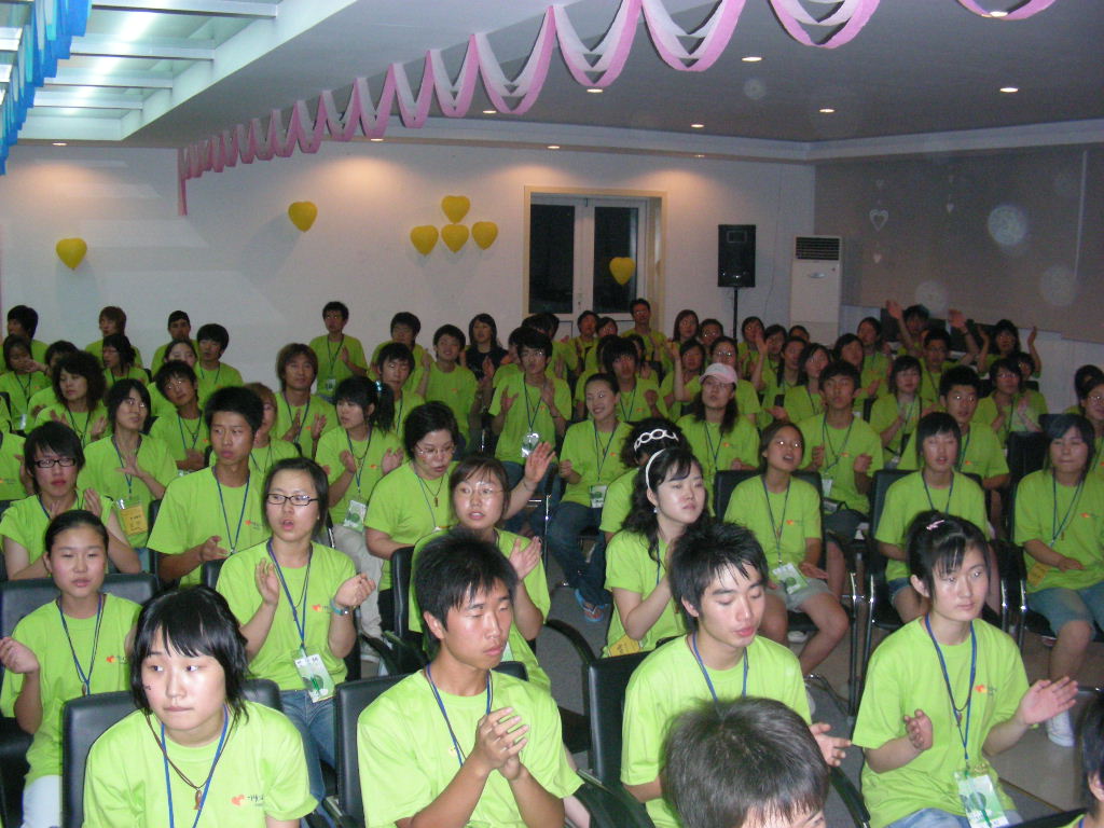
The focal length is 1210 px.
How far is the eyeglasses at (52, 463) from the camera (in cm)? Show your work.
Opposite edges: (34, 464), (74, 461)
Real size: about 12.7 cm
Apparent size = sqrt((74 - 34)^2 + (464 - 461)^2) = 40 px
Depth = focal length * real size / apparent size = 1210 * 12.7 / 40 = 384.2 cm
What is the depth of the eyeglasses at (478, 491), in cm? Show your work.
Opposite edges: (453, 492), (504, 493)
Real size: about 15.6 cm
Apparent size = sqrt((504 - 453)^2 + (493 - 492)^2) = 51 px
Depth = focal length * real size / apparent size = 1210 * 15.6 / 51 = 370.1 cm
